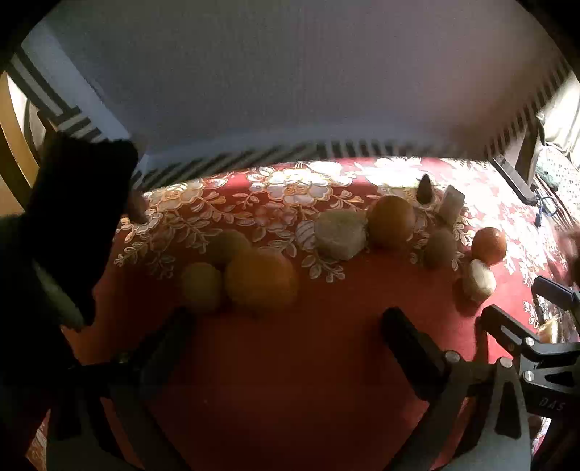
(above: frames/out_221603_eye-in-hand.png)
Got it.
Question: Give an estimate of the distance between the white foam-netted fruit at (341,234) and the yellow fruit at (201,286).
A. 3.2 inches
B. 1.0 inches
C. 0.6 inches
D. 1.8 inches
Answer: A.

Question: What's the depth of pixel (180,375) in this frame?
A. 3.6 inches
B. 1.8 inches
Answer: A.

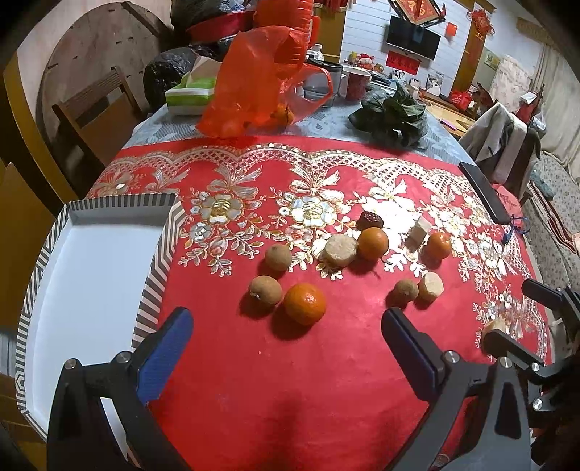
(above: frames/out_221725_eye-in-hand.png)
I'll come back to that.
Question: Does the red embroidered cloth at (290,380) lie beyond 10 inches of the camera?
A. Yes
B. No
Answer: B.

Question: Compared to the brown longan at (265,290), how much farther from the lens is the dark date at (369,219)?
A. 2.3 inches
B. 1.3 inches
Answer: A.

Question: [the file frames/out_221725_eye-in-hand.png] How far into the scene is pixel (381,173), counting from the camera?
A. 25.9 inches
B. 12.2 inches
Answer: B.

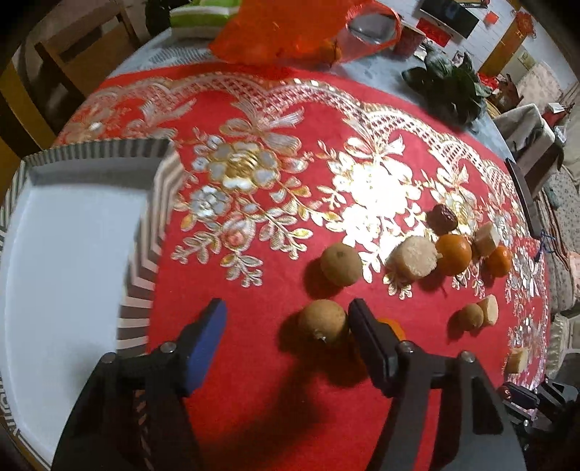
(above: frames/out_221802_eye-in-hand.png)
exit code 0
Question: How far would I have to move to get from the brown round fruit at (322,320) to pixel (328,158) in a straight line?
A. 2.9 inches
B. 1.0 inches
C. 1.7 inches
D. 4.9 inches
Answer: D.

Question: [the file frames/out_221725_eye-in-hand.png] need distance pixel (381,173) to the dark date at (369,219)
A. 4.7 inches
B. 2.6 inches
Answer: A.

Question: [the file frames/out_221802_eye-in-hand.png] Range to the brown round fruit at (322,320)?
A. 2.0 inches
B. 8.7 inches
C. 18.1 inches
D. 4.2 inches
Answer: D.

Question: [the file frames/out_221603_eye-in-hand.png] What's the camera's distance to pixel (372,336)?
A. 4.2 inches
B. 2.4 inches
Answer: A.

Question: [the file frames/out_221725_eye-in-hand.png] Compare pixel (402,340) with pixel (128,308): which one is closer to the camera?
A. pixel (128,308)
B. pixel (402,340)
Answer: B.

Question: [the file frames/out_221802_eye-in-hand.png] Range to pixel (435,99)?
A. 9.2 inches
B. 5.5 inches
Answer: A.

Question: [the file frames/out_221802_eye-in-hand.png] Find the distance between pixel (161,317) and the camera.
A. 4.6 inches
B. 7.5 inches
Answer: A.

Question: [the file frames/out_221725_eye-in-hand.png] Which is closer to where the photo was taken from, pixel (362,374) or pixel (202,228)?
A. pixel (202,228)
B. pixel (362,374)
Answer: B.

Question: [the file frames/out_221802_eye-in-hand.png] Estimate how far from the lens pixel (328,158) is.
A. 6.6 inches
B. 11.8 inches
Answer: A.

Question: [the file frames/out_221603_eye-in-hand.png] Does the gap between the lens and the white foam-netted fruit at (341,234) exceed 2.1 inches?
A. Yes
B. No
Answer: A.

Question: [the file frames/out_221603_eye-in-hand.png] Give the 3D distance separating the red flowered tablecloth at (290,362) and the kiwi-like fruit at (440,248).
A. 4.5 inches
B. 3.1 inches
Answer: A.

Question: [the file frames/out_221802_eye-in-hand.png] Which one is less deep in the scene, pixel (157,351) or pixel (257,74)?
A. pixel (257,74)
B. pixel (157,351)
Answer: B.

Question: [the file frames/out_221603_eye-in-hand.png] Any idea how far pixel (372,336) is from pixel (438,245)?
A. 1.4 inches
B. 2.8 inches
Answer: B.

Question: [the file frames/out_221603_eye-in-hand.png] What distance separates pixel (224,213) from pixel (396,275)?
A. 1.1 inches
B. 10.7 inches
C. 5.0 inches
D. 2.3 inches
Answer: C.

